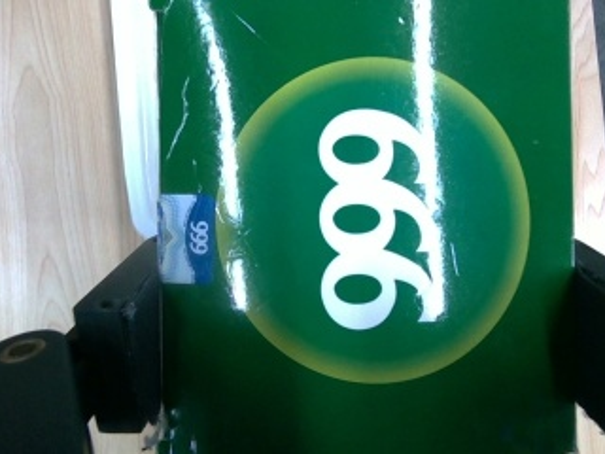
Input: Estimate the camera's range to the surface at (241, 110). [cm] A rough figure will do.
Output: 7
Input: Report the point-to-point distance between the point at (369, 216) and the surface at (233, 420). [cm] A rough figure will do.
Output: 5
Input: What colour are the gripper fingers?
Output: The gripper fingers are black.
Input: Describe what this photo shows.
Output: A shiny green box with large white digits inside a yellow-green ring fills most of the view, with black gripper fingers on either side of it. A white object is partly visible behind it on the left, and there is a light wood-grain surface in the background.
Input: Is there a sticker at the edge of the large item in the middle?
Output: Yes, on its left edge.
